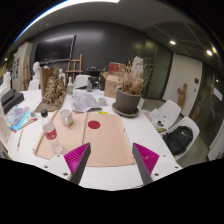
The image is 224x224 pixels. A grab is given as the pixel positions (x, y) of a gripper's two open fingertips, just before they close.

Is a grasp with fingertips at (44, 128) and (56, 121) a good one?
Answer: No

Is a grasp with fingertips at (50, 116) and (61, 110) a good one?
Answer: No

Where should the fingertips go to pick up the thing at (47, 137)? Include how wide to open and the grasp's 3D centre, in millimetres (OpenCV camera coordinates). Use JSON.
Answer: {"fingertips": [[39, 123], [53, 113]], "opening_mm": 79, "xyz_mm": [-254, 27, 264]}

